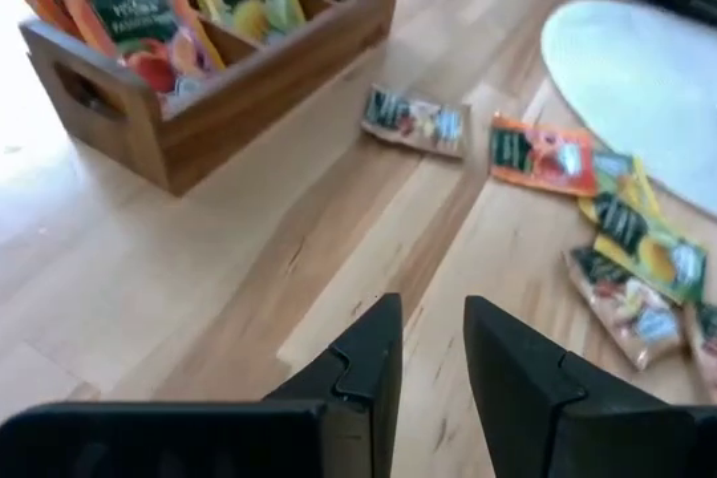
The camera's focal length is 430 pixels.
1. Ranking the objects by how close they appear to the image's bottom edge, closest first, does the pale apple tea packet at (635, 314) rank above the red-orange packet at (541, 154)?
yes
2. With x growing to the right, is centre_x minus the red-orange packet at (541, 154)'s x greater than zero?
no
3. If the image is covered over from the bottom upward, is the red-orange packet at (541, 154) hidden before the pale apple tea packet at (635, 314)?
no
